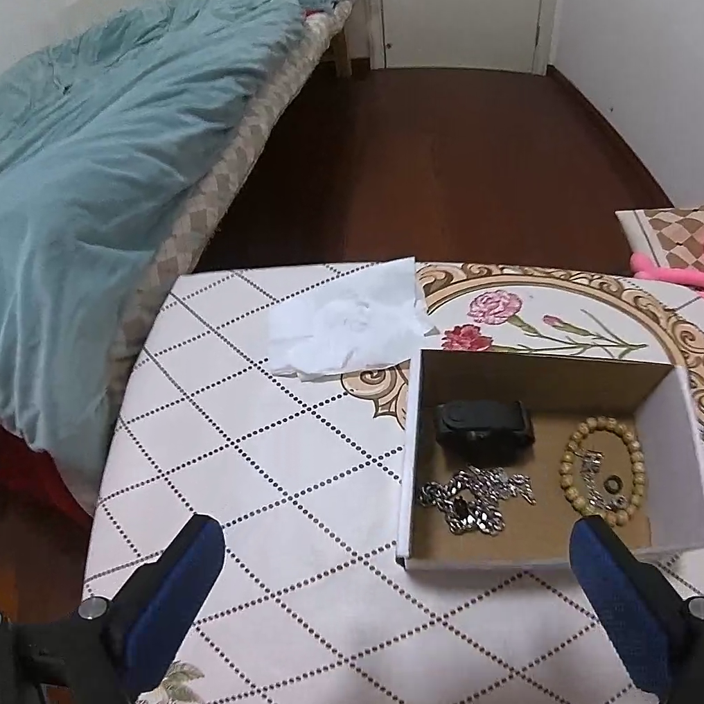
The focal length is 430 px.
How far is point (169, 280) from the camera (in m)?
0.422
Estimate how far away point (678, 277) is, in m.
0.650
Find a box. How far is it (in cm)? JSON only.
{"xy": [562, 391], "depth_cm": 27.1}
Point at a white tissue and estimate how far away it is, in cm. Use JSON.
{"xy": [366, 319], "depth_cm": 33.7}
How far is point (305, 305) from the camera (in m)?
0.350
